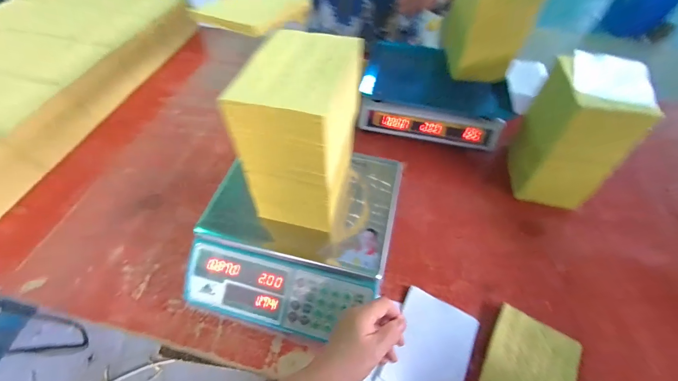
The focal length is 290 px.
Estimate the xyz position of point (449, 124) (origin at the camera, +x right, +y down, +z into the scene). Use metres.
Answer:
(0.242, -0.144, 0.640)

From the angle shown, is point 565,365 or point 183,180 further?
point 183,180

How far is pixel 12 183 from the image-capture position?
567mm

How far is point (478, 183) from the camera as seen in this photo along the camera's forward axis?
63.0 cm

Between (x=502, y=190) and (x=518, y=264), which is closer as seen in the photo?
(x=518, y=264)

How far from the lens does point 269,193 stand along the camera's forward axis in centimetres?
41.7

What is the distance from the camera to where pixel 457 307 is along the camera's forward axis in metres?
0.489

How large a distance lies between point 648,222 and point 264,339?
2.473 ft

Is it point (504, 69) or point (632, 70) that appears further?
point (504, 69)

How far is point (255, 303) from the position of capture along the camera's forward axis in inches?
17.55

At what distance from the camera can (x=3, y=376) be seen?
110.6 cm

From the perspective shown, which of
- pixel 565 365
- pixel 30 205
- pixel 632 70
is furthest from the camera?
pixel 30 205

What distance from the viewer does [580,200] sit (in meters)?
0.559

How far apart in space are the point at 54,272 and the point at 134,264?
0.468 feet

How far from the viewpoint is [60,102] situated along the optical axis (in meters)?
0.617

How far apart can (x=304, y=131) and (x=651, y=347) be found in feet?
2.310

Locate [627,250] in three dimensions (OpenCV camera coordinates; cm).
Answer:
(62.9, 13.2, 63.9)

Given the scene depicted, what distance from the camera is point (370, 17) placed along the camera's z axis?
2.595 ft

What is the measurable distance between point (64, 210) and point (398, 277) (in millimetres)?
677

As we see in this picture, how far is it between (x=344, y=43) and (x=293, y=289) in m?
0.353

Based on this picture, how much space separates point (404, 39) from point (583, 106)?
2.002 ft

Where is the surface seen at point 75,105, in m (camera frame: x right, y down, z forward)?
(-0.580, -0.187, 0.646)

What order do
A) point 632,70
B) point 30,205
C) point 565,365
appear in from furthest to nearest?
point 30,205 > point 632,70 > point 565,365
